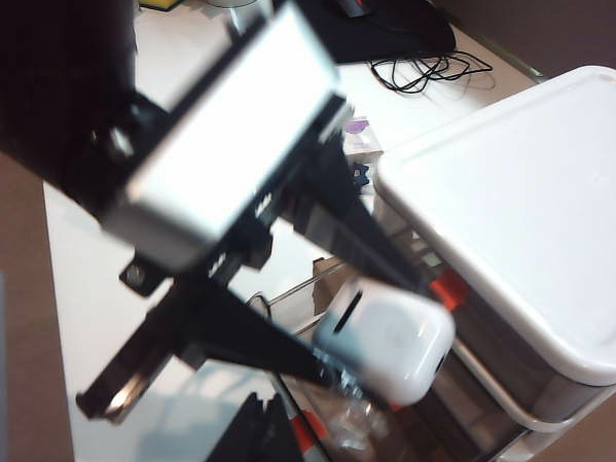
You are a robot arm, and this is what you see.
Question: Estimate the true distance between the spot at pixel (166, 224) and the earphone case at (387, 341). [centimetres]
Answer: 10.6 centimetres

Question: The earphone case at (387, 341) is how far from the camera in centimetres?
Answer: 17.9 centimetres

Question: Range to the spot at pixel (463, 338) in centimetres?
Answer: 21.6 centimetres

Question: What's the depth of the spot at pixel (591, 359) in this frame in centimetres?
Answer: 15.6 centimetres

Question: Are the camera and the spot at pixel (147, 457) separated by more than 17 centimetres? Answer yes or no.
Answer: yes

